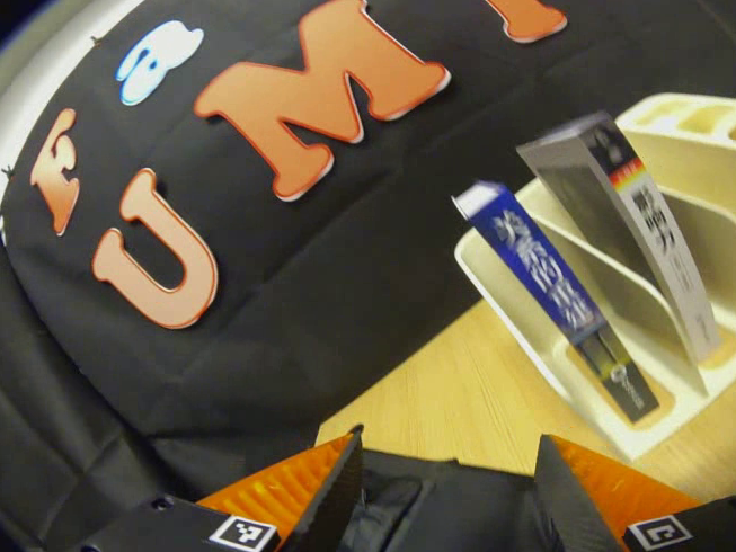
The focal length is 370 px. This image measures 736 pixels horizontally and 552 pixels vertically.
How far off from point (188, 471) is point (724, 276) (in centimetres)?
132.4

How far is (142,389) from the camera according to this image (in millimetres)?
852

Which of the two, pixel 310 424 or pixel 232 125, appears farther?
pixel 310 424

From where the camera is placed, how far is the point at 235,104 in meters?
0.578

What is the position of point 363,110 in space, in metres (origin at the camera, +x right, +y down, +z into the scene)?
(-0.022, -0.327, 0.573)

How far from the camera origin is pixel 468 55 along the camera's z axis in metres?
0.539

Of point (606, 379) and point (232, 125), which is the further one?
point (232, 125)

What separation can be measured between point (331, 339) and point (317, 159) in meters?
0.420

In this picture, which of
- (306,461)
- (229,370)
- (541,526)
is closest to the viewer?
(306,461)

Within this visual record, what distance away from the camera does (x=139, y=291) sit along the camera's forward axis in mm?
766

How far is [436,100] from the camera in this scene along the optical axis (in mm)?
572

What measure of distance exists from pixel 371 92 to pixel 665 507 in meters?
0.673

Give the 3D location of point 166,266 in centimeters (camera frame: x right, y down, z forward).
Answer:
(-46.6, -3.3, 73.5)

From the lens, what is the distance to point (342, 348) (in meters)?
0.776

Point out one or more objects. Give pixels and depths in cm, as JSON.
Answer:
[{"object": "blue book", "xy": [552, 293], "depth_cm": 21.5}, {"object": "grey book", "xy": [624, 213], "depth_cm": 20.8}]

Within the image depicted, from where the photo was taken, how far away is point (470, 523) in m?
0.252

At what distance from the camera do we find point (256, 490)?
9.4 centimetres

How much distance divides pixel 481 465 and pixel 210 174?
0.715m
